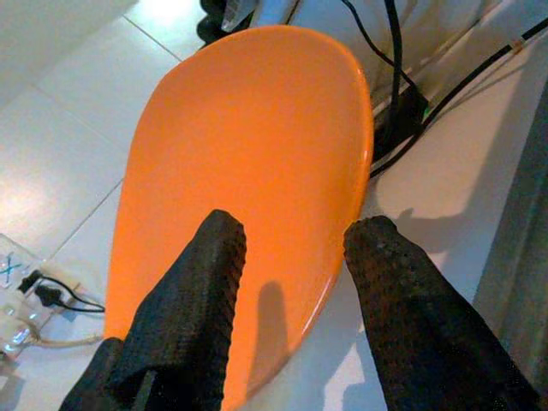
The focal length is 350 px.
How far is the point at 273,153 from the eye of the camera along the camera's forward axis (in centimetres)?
18.8

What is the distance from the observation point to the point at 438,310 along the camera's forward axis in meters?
0.063

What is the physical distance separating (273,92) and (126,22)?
0.873 metres

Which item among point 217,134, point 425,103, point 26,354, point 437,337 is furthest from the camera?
point 26,354

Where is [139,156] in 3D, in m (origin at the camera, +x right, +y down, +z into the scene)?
(-0.111, -0.037, 0.279)

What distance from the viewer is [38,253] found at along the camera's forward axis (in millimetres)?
701

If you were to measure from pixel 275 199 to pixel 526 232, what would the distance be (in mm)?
125

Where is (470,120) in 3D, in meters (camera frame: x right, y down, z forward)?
(0.169, -0.070, 0.290)

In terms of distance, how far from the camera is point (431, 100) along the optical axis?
0.377 metres

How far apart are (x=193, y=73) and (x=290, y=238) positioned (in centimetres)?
14.9

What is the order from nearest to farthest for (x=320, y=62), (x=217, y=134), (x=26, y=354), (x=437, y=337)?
1. (x=437, y=337)
2. (x=320, y=62)
3. (x=217, y=134)
4. (x=26, y=354)

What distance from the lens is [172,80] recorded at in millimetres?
250

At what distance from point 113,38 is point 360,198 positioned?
94.6 centimetres

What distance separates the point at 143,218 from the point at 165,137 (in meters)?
0.067

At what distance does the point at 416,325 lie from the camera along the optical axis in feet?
0.213

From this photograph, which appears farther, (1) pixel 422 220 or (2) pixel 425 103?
(2) pixel 425 103

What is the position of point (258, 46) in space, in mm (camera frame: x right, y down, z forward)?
(-9, -86, 187)

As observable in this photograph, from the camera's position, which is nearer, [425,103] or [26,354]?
[425,103]

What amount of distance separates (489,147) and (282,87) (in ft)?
0.536

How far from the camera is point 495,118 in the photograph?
259 millimetres

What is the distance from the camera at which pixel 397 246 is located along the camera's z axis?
3.11 inches

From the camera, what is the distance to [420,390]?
0.209 feet

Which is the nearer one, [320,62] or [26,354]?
[320,62]
